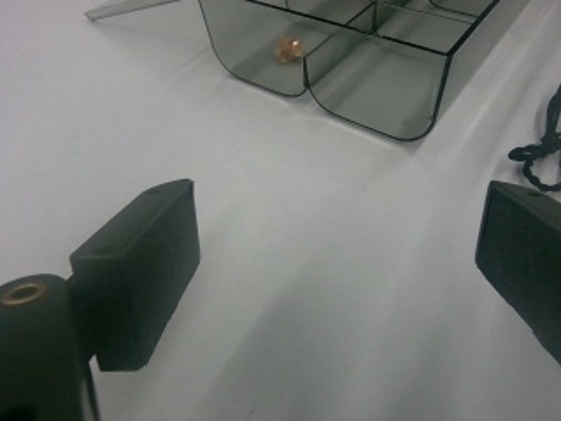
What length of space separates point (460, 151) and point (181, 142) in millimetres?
123

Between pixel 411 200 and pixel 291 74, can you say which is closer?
pixel 411 200

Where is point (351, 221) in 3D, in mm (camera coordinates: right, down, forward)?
(26, 4, 139)

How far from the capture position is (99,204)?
0.528 feet

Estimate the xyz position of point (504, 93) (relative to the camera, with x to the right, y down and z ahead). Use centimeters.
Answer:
(10.7, -5.6, 17.3)

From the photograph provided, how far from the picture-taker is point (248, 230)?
0.469ft

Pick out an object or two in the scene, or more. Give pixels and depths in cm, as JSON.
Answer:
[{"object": "box", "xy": [353, 97], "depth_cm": 16.6}]

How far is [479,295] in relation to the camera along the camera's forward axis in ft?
0.376

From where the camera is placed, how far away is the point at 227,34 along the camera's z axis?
0.603 feet

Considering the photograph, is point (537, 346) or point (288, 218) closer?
point (537, 346)

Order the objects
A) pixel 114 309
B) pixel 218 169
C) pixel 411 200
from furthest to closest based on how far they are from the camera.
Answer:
pixel 218 169 → pixel 411 200 → pixel 114 309

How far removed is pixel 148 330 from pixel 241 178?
96 millimetres

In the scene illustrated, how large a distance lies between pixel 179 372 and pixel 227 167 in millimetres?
84

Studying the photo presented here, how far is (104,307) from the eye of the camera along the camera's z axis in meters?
0.065

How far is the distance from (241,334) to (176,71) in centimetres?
16.0

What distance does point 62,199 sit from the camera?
165 millimetres

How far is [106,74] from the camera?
22.4cm

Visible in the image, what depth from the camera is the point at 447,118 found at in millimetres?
167
